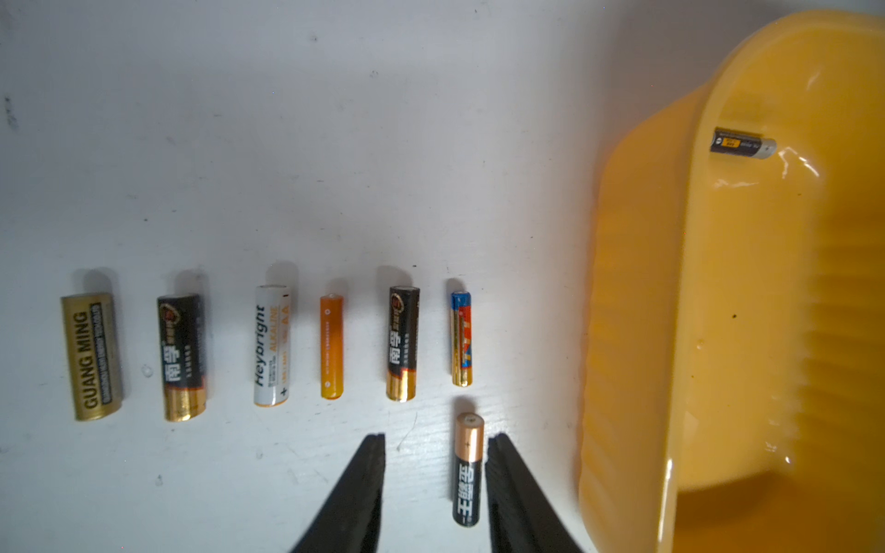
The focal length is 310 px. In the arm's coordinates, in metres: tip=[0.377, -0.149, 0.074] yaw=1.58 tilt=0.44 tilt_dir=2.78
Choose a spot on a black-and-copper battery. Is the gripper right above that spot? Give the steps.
Black-and-copper battery: pixel (469, 472)
Going straight down, the gripper lands at: (420, 379)
Error right in the picture ≈ 0.023 m
Error up in the picture ≈ -0.043 m
Picture right, in the arm's axes = (cos(yaw), sin(yaw)) = (cos(1.58), sin(1.58)) = (-0.009, 1.000)
Picture up, in the arm's axes = (-sin(yaw), cos(yaw)) = (-1.000, -0.009)
Move = error right × picture right + error up × picture up = 0.023 × (-0.009, 1.000) + (-0.043) × (-1.000, -0.009) = (0.043, 0.023) m
New position = tip + move = (0.377, -0.149) + (0.043, 0.023) = (0.420, -0.126) m
Length of the move = √(0.043² + 0.023²) = 0.049 m
Lined up (within 0.02 m)? 0.049 ≥ 0.02, so no
